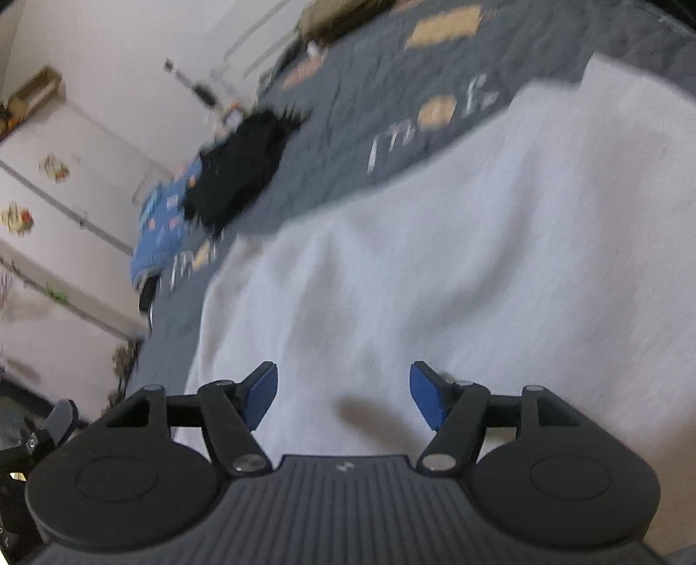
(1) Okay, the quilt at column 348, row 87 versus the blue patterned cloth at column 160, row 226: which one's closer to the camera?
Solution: Going with the quilt.
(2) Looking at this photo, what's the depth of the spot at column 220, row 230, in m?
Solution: Approximately 0.627m.
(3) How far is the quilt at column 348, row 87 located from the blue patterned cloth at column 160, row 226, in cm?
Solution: Close to 74.5cm.
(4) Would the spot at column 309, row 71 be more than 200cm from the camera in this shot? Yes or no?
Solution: No
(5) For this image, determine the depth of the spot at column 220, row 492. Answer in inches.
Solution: Depth: 1.9in.
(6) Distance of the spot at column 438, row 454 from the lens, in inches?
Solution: 2.4in from the camera.
